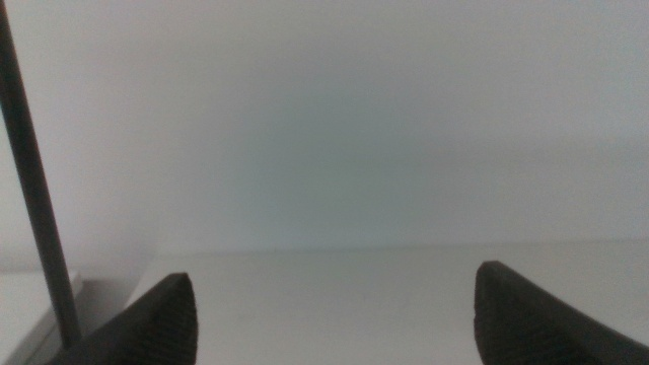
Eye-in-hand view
Input: how far r the fingers from the dark post
Answer in meters. A rough figure will do.
Output: approximately 0.37 m
